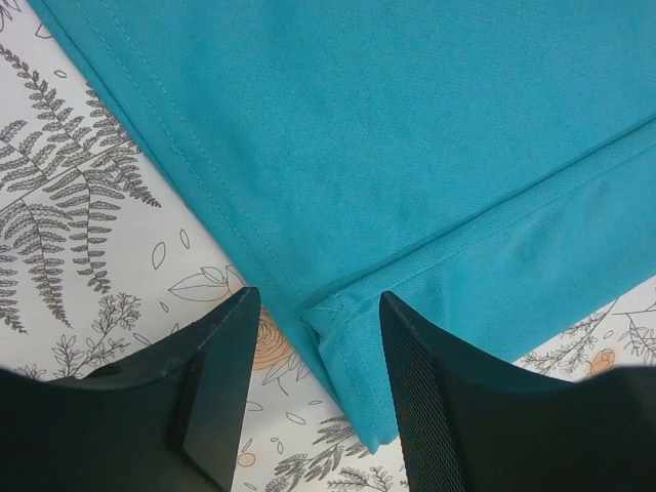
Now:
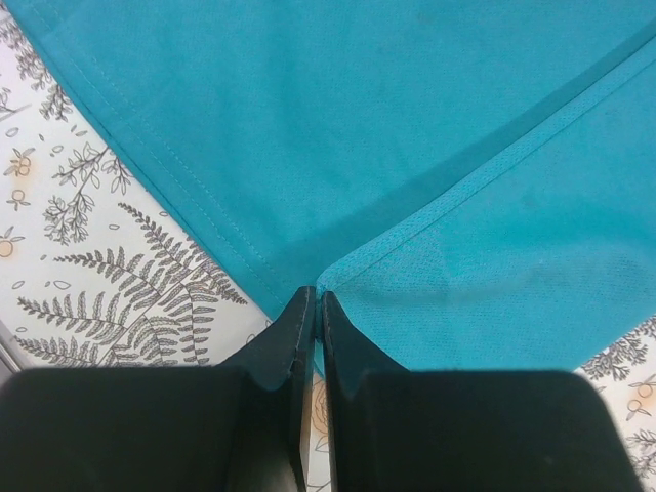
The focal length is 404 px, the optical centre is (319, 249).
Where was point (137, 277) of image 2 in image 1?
[15, 150]
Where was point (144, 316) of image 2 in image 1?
[21, 201]
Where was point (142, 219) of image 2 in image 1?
[28, 74]
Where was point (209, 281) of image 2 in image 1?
[116, 172]
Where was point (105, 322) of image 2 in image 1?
out of view
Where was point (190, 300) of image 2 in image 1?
[87, 192]
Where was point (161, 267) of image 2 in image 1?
[51, 143]
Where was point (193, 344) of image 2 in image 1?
[86, 244]
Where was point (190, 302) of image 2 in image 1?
[87, 194]
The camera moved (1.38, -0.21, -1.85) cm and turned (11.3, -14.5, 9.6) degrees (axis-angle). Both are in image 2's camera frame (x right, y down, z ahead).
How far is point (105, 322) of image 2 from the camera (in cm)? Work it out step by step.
Match in image 1: out of view, so can't triangulate
Depth ≈ 20.0 cm
